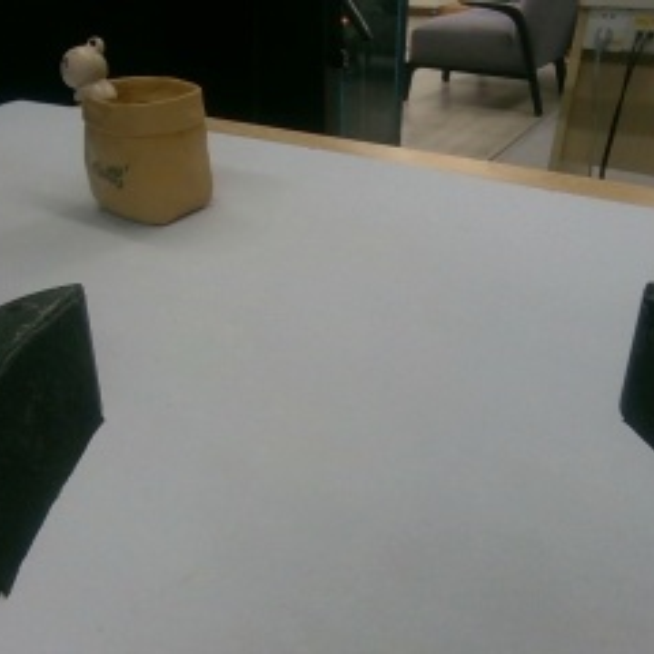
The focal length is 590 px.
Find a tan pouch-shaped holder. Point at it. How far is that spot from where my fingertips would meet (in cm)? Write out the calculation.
Where the fingertips would meet: pixel (365, 361), depth ≈ 11.2 cm
Tan pouch-shaped holder: pixel (148, 159), depth ≈ 35.9 cm
Ahead = object depth - fingertip depth = 35.9 - 11.2 = 24.7 cm
Right of the fingertips ≈ -11.2 cm
Down from the fingertips ≈ -10.8 cm
Total distance = √(ahead² + right² + down²) = √(24.7² + (-11.2)² + (-10.8)²) = 29.2 cm
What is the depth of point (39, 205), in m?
0.42
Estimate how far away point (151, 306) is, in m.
0.30
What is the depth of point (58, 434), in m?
0.08
